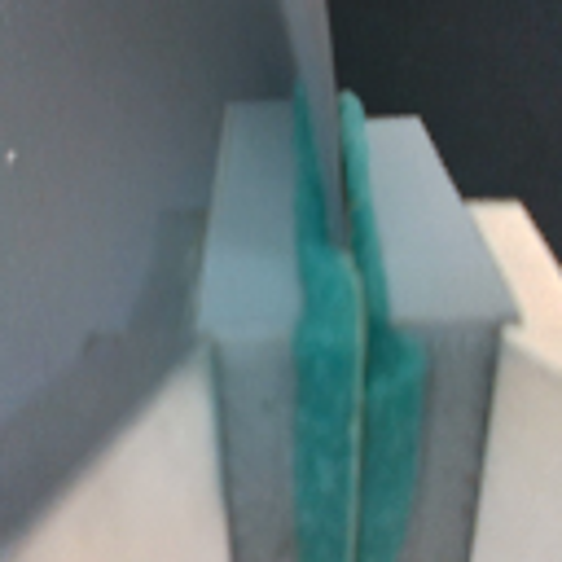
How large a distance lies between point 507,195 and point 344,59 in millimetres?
74

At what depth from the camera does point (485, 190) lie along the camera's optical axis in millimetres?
207

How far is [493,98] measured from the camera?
198 mm

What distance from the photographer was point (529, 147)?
203 mm

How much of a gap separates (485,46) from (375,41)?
39 mm

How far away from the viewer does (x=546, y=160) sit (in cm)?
20.4

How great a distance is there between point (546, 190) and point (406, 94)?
0.203 ft

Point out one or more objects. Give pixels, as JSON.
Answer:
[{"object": "thin blue handle", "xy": [309, 54]}]

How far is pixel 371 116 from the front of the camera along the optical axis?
0.20 meters

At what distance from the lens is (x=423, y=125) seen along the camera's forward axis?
0.20m

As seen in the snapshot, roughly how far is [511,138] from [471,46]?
1.20 inches

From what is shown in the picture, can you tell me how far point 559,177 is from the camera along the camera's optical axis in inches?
8.10

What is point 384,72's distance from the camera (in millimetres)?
196

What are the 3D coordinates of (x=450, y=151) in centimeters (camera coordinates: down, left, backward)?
(-3.8, -6.4, -20.4)

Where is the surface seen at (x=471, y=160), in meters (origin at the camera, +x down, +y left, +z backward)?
(-0.036, -0.073, -0.204)
